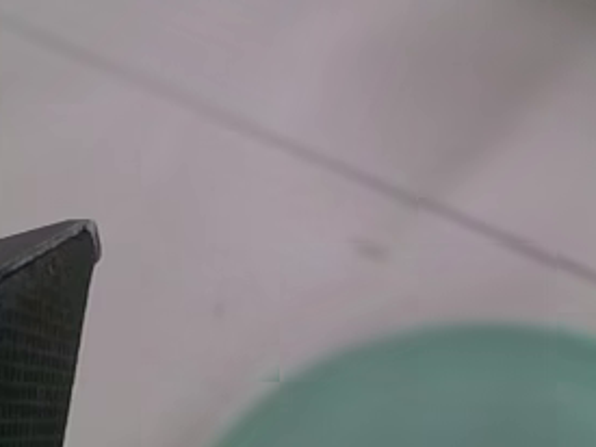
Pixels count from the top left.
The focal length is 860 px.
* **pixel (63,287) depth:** 8.8 cm.
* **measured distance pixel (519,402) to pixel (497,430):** 1.1 cm.
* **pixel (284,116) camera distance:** 38.6 cm.
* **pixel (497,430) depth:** 25.8 cm.
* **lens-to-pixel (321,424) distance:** 25.2 cm.
